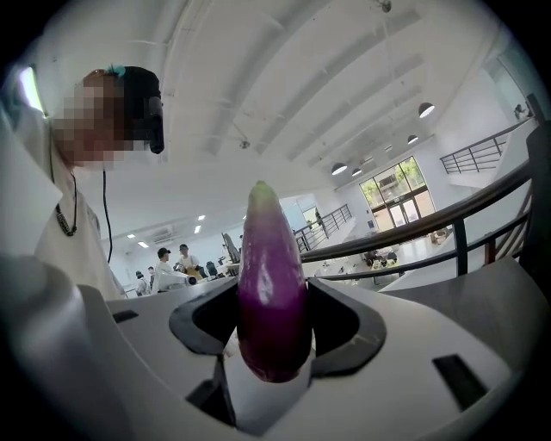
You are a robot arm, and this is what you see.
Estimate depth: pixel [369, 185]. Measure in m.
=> 5.92 m.
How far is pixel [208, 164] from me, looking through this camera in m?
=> 2.77 m.
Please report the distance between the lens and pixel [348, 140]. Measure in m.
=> 4.07 m.
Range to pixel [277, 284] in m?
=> 0.08 m.
